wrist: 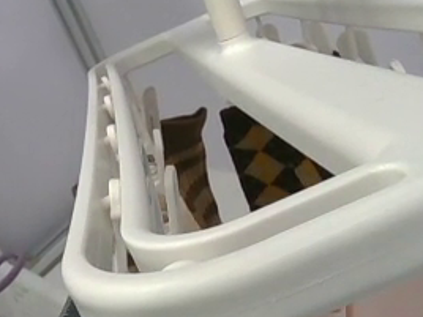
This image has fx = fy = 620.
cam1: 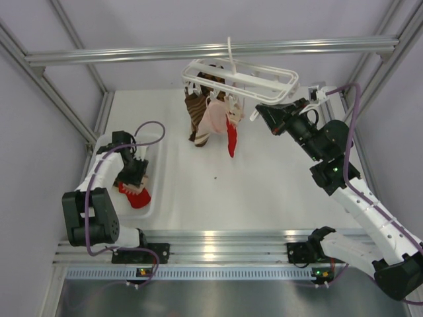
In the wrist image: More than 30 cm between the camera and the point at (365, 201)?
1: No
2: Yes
1
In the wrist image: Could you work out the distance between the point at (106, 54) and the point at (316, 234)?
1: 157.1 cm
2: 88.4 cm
2
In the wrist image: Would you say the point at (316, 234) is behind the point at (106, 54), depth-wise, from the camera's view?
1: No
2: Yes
1
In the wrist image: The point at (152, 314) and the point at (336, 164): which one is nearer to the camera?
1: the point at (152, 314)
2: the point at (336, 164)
1
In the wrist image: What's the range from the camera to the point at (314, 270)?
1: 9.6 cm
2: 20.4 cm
1
